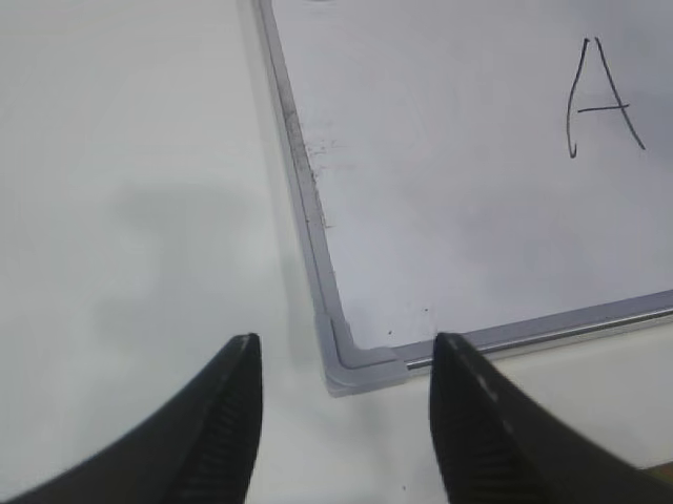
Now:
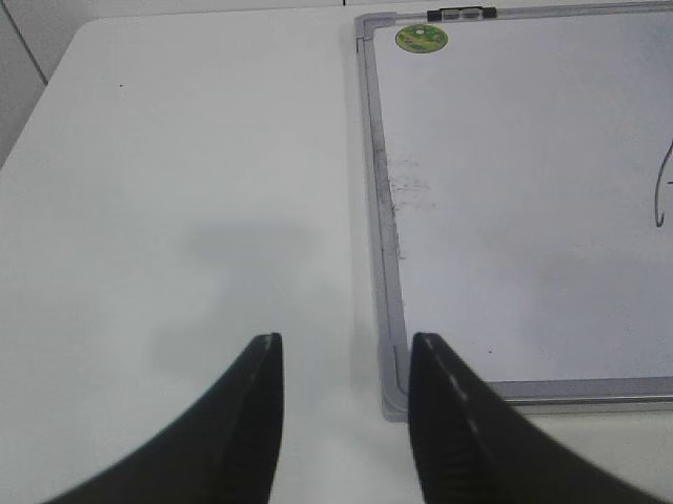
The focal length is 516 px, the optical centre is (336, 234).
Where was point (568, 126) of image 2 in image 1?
[477, 65]
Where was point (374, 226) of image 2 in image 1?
[295, 195]
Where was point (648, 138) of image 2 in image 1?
[555, 68]
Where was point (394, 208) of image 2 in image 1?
[314, 174]
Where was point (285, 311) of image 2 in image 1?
[212, 301]
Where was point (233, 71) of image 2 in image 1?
[117, 42]
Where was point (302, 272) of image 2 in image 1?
[224, 256]
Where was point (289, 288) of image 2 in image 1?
[213, 275]
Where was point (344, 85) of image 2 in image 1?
[243, 45]
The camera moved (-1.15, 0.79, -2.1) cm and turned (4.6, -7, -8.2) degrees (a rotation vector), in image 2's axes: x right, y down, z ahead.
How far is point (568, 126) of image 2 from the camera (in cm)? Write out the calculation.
Match in image 1: (477, 65)
Lens distortion: small
Without the rotation = (477, 65) rotated by (-4.6, 7, 8.2) degrees = (564, 130)
Shift in x = 564 − 568 = -4 px, too small to triangulate
Depth ≈ 46.7 cm
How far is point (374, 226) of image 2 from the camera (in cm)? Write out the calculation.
Match in image 1: (295, 195)
Lens distortion: small
Without the rotation = (295, 195) rotated by (-4.6, 7, 8.2) degrees = (361, 236)
Shift in x = 361 − 374 = -13 px
Pixels from centre = 361 − 336 = 25 px
Depth = (focal length × move right − pixels from centre × move ahead) ÷ shift = (516 × (-1.15) − 25 × (-2.1)) ÷ (-13) = (-593.4 − (-52.5)) ÷ (-13) = -540.9 ÷ (-13) = 41.6 cm
